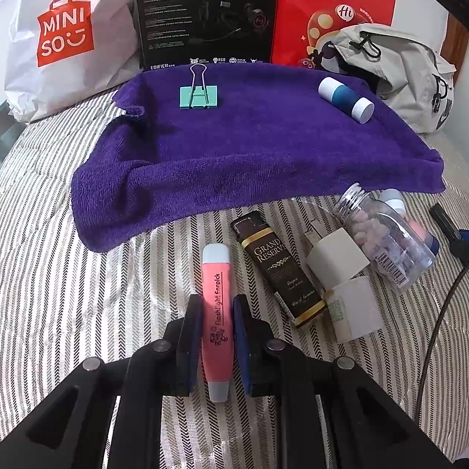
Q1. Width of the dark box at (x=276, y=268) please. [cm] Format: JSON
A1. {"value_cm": 2.2}

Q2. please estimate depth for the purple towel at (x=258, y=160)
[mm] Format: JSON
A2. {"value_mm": 132}

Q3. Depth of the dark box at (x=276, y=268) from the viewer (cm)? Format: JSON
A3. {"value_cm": 12.7}

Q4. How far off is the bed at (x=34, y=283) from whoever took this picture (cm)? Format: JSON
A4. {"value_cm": 12.8}

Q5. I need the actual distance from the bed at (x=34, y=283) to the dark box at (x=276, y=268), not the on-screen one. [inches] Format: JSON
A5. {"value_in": 6.7}

